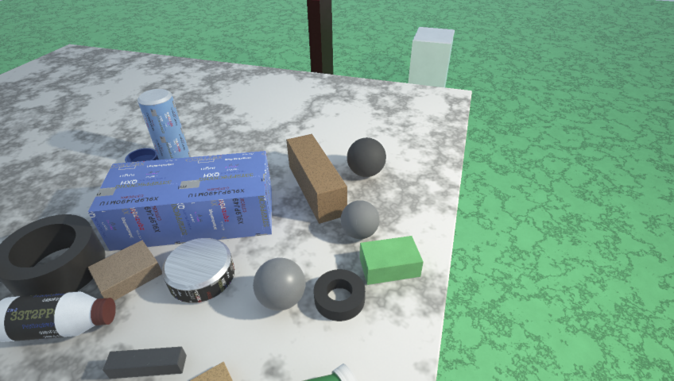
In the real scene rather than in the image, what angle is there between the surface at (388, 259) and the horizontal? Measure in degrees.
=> 0
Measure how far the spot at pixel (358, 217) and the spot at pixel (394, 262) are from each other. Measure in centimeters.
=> 8
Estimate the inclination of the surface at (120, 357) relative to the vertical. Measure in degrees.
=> 90
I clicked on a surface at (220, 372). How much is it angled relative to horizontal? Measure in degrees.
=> 0
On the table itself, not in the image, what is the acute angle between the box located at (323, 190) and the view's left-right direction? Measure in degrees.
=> 68
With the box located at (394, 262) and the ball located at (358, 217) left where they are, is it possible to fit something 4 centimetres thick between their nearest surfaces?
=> no
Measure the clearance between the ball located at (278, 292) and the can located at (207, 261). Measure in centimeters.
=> 4
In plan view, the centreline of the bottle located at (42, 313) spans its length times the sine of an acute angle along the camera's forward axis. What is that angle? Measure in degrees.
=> 5
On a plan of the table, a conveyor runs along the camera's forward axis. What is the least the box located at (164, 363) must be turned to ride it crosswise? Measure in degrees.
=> 4
